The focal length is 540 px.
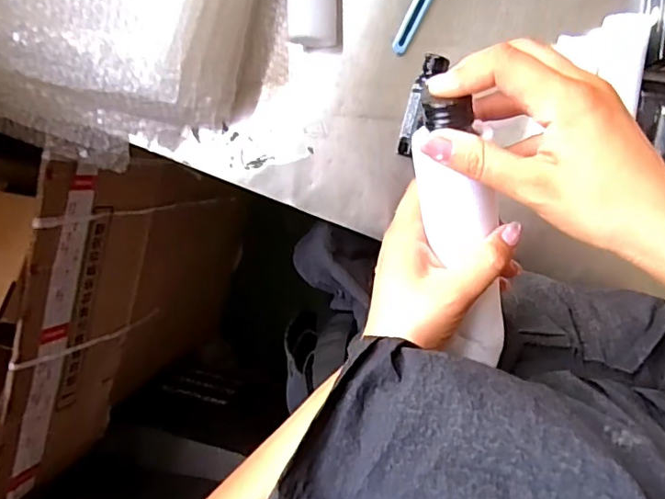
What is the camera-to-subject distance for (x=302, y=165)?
1.993 feet

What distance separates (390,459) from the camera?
0.231 meters

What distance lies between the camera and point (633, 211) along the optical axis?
23.0cm

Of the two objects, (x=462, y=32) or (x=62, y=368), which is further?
(x=62, y=368)

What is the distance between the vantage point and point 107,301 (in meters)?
0.829

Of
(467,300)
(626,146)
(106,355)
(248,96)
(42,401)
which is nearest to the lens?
(626,146)

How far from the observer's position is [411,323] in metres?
0.301

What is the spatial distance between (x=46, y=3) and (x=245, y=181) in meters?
0.241

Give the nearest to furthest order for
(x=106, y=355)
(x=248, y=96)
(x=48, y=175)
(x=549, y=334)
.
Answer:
1. (x=549, y=334)
2. (x=248, y=96)
3. (x=48, y=175)
4. (x=106, y=355)

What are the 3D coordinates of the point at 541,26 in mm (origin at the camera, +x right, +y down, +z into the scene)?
(227, -242, 553)

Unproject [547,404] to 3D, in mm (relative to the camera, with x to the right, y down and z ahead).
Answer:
(95, 68, 232)

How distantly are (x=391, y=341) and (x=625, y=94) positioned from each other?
416mm

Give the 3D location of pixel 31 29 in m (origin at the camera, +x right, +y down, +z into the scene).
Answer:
(-0.268, -0.200, 0.523)

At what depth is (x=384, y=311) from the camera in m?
0.318

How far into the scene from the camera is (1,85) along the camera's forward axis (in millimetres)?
618

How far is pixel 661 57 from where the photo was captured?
19.33 inches

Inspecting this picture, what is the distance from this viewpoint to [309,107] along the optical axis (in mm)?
594

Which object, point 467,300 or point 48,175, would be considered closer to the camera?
point 467,300

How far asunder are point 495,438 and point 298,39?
0.462 meters

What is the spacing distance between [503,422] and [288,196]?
0.430m

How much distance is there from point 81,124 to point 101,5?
15.1cm

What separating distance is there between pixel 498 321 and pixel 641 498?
0.167 meters

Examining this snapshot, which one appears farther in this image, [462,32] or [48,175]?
[48,175]
